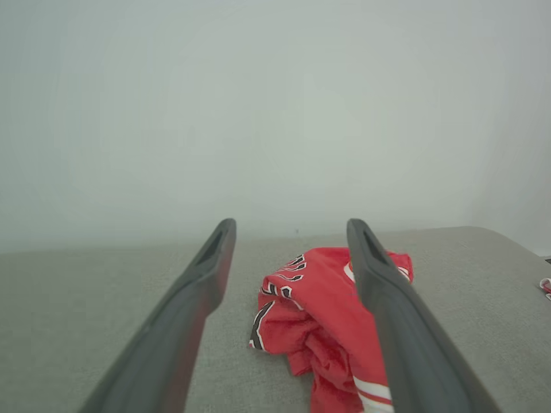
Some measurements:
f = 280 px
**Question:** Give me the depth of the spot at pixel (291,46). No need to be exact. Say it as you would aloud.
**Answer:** Four hundred sixty-two millimetres

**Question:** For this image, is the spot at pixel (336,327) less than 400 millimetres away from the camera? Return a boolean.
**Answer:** True

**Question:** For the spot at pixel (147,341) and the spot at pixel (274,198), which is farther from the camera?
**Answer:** The spot at pixel (274,198)

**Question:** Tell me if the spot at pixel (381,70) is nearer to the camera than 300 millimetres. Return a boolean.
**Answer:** False

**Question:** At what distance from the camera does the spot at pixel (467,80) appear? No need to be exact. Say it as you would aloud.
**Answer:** Five hundred eighty millimetres

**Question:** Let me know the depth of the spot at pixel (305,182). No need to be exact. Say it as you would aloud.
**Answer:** Five hundred ninety millimetres

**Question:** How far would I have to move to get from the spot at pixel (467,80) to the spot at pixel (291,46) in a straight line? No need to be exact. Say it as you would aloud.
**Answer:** Four hundred eleven millimetres

